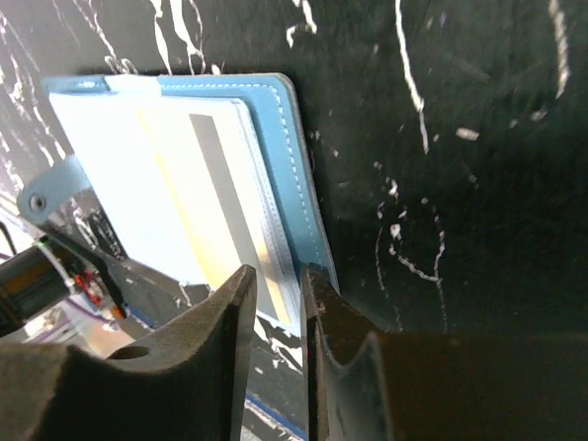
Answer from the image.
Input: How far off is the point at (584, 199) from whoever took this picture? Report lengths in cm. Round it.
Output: Roughly 8 centimetres.
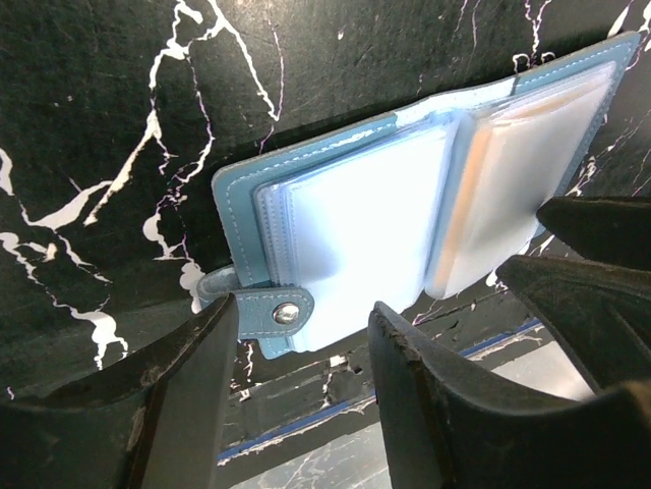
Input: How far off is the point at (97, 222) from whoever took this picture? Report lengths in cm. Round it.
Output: Roughly 12 centimetres.
